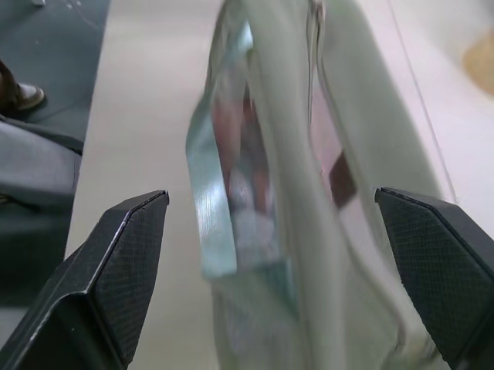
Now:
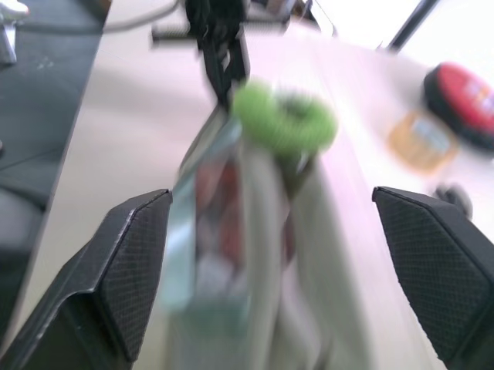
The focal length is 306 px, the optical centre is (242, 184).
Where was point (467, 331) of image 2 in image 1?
on the gripper
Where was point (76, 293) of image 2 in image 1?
on the gripper
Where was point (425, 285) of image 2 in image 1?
on the gripper
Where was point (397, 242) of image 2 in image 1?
on the gripper
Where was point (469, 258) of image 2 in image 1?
on the gripper
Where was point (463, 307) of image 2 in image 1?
on the gripper
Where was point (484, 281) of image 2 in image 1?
on the gripper
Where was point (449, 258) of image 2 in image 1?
on the gripper
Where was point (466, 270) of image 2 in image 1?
on the gripper
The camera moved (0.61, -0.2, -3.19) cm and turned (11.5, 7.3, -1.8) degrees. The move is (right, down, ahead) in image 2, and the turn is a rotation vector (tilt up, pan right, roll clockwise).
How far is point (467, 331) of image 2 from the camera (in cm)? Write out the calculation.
In image 1: it moves with the camera, so can't triangulate
Depth by eye ≈ 6.1 cm
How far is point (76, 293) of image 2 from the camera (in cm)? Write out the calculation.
In image 1: it moves with the camera, so can't triangulate
Depth by eye ≈ 5.4 cm
